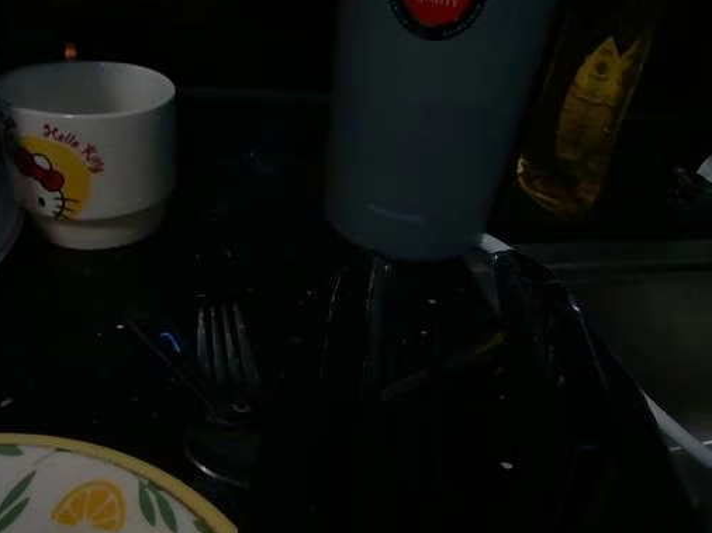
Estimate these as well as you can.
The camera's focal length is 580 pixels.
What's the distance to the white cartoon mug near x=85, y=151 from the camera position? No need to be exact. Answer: Maybe 26 centimetres.
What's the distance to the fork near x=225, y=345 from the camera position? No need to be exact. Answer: Maybe 25 centimetres.
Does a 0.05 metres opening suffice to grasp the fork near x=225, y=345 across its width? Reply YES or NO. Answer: YES.
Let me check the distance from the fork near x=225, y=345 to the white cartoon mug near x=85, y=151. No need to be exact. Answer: My estimate is 11 centimetres.
